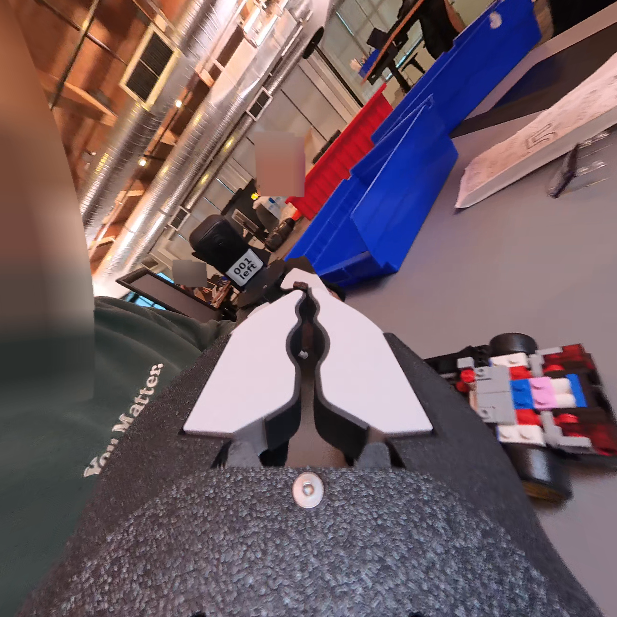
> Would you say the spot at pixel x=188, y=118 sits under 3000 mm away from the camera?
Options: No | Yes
No
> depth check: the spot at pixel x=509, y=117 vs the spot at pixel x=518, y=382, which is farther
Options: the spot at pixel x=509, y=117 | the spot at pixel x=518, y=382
the spot at pixel x=509, y=117
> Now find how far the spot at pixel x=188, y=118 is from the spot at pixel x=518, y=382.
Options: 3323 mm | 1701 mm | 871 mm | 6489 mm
6489 mm
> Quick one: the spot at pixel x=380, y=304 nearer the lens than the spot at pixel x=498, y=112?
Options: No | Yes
Yes
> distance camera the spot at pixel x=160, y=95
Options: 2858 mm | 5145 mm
2858 mm
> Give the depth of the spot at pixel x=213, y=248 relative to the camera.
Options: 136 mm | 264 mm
264 mm
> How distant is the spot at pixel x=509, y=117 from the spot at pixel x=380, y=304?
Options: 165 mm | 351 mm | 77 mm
351 mm
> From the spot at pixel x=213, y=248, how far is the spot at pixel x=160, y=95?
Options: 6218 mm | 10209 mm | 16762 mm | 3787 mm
3787 mm
